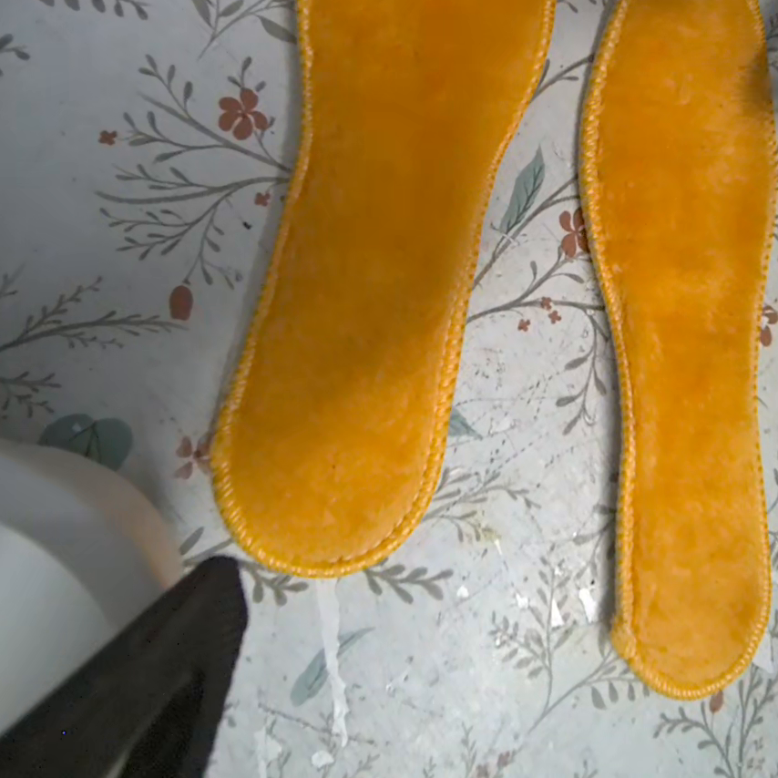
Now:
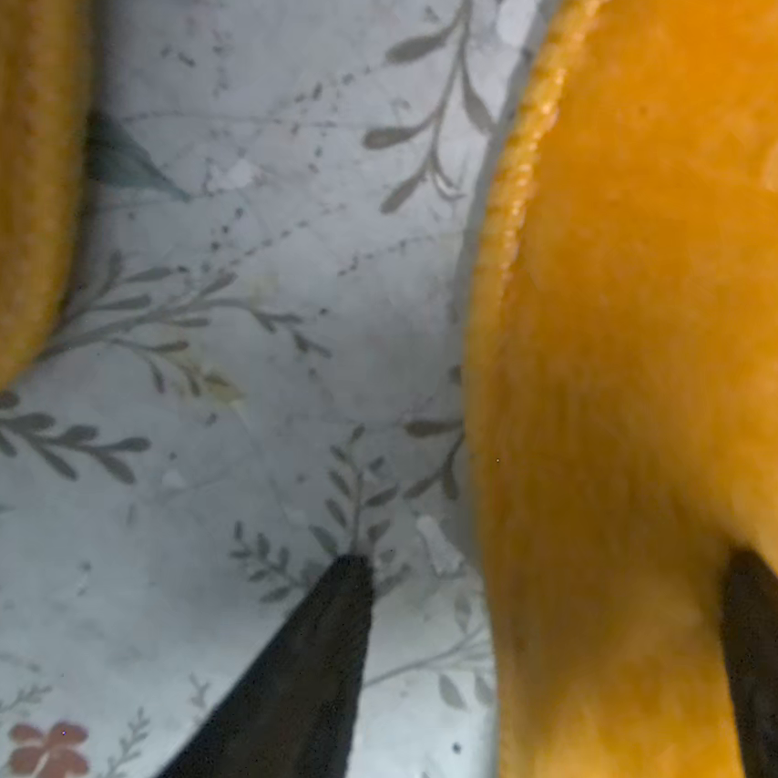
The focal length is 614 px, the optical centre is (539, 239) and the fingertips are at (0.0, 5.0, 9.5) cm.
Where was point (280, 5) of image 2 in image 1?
[524, 350]
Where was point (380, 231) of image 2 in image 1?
[562, 443]
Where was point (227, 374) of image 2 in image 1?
[493, 526]
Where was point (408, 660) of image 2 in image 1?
[575, 682]
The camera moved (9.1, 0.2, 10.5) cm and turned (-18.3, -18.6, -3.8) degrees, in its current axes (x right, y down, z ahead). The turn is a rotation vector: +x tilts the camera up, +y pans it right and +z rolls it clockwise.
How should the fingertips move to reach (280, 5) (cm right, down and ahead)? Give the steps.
In image 1: (524, 350)
Lens distortion: small
Without the rotation = (524, 350) rotated by (18.3, 18.6, 3.8) degrees = (729, 157)
Parallax in x = 729 − 280 = 449 px
Pixels from centre = 729 − 539 = 190 px
Depth = (focal length × move right − pixels from centre × move ahead) ÷ parallax = (614 × 9.1 − 190 × 10.5) ÷ 449 = (5587.4 − 1995) ÷ 449 = 3592.4 ÷ 449 = 8.0 cm
Right of the camera ≈ -3.4 cm
Down from the camera ≈ -2.8 cm
Offset = (right, down, depth) − fingertips = (-3.4, -2.8, 8.0) − (0.0, 5.0, 9.5) = (-3.4, -7.8, -1.5) cm
Between the fingers? no
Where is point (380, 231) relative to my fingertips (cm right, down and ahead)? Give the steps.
In image 1: (562, 443)
Lens distortion: small
Without the rotation = (562, 443) rotated by (18.3, 18.6, 3.8) degrees = (758, 252)
Parallax in x = 758 − 380 = 378 px
Pixels from centre = 758 − 539 = 219 px
Depth = (focal length × move right − pixels from centre × move ahead) ÷ parallax = (614 × 9.1 − 219 × 10.5) ÷ 378 = (5587.4 − 2299.5) ÷ 378 = 3287.9 ÷ 378 = 8.7 cm
Right of the camera = (x − centre x) × depth ÷ focal length = (380 − 539) × 8.7 ÷ 614 = -2.3 cm
Down from the camera = (y − centre y) × depth ÷ focal length = (231 − 239) × 8.7 ÷ 614 = -0.1 cm
Offset = (right, down, depth) − fingertips = (-2.3, -0.1, 8.7) − (0.0, 5.0, 9.5) = (-2.3, -5.1, -0.8) cm
Between the fingers? no
